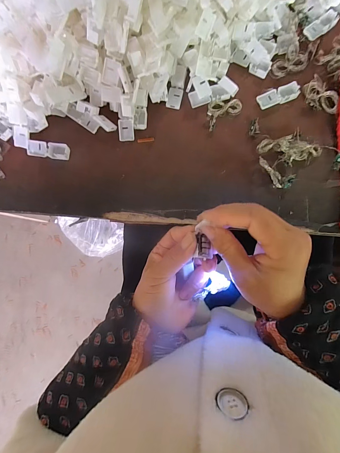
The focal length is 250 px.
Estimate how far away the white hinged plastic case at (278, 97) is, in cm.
34.0
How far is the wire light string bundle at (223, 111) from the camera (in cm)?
33.9
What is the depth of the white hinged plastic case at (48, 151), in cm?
33.8
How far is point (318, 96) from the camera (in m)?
0.33
